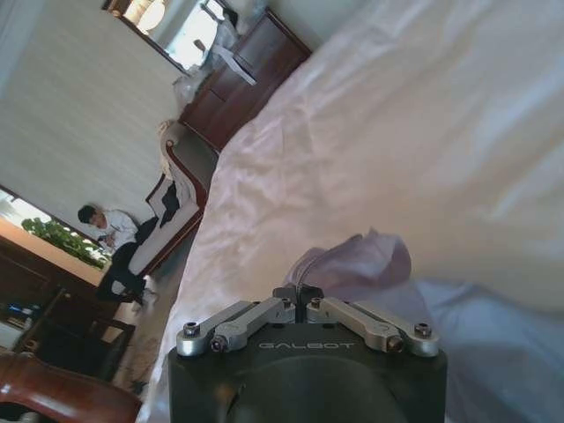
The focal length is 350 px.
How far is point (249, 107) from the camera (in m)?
2.941
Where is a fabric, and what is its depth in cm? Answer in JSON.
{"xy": [418, 128], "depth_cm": 46.8}
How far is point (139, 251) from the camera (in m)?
3.619
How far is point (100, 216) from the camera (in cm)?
394.5
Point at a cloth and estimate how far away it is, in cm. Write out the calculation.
Position in the image: (120, 228)
Endpoints: (104, 211), (124, 244)
Apparent size = √((124 - 104)² + (244 - 211)²) = 39 px
True size ≈ 46.1 cm
Depth = focal length × true size / apparent size = 350 × 46.1 / 39 = 413.7 cm
